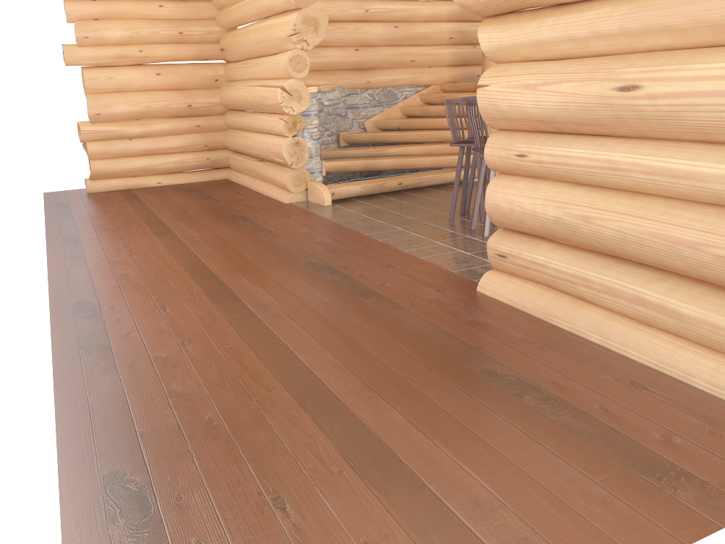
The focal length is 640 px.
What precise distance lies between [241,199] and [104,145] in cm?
289

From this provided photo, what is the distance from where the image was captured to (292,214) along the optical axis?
800cm

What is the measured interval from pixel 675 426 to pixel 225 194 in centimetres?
786

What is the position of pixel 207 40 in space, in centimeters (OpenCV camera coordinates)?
(-258, -386, 1070)

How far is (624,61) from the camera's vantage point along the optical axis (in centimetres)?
348

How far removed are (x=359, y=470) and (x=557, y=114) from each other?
8.09 feet

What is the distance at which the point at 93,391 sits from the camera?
3.49 m

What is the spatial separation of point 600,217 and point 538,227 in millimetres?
589

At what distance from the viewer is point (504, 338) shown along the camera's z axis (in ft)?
12.9

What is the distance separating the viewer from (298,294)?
16.2 feet

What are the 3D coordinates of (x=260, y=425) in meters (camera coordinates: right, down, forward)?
(-0.49, 0.73, 3.06)

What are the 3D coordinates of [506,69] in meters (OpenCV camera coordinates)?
(0.97, -1.37, 4.35)

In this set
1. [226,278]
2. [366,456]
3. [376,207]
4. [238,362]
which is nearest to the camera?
[366,456]

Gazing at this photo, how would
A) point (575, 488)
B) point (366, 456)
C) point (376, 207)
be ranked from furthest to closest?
point (376, 207), point (366, 456), point (575, 488)

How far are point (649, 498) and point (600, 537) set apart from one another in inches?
12.8

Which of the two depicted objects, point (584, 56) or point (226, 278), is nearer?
point (584, 56)

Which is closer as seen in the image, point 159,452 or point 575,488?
point 575,488

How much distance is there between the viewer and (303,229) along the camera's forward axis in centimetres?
714

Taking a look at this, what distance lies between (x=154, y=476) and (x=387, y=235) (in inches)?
171

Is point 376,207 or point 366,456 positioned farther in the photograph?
point 376,207

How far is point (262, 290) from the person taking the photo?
508cm

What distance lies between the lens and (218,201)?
9163 millimetres

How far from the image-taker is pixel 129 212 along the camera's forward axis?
8658 millimetres
